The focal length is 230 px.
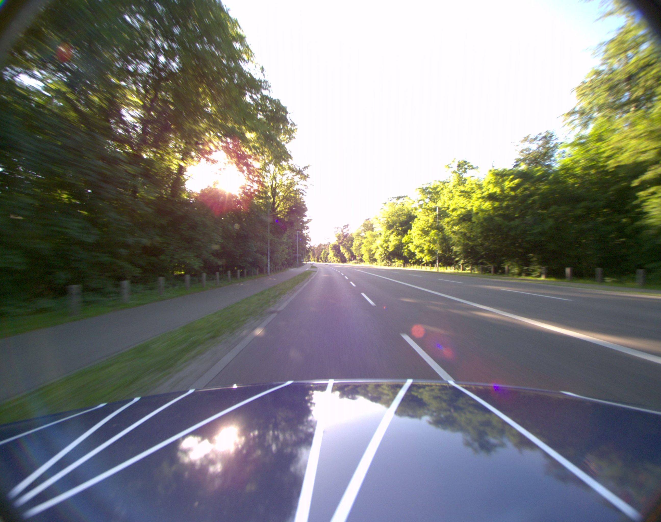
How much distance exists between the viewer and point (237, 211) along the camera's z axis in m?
18.6

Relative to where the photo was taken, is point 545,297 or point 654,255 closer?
point 545,297

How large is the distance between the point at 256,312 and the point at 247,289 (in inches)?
279

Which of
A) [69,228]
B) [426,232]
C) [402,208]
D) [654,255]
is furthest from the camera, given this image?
[402,208]

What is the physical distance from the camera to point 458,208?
73.6 feet

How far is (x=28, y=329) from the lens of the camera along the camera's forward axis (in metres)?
5.53

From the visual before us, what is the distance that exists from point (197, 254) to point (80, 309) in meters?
5.48

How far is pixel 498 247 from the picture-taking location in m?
20.9

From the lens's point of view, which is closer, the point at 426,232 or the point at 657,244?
the point at 657,244

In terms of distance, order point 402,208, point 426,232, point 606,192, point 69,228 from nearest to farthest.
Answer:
point 69,228 → point 606,192 → point 426,232 → point 402,208

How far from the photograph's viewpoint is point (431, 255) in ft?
103

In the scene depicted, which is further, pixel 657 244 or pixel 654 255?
pixel 654 255

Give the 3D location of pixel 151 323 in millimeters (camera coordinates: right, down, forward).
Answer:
(-4974, 1644, 6386)

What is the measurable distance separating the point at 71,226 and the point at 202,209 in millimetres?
9805

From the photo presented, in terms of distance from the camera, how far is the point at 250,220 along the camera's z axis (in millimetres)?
19183

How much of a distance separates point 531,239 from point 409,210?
1343 inches

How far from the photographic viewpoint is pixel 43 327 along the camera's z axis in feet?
18.7

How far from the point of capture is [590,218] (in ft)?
51.1

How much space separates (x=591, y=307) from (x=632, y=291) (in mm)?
6529

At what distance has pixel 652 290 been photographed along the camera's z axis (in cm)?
1076

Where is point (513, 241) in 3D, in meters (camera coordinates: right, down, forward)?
(13.01, -1.59, 16.63)

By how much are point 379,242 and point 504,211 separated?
39.9 meters

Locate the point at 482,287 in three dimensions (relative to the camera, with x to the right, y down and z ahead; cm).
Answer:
(783, 122, 1208)
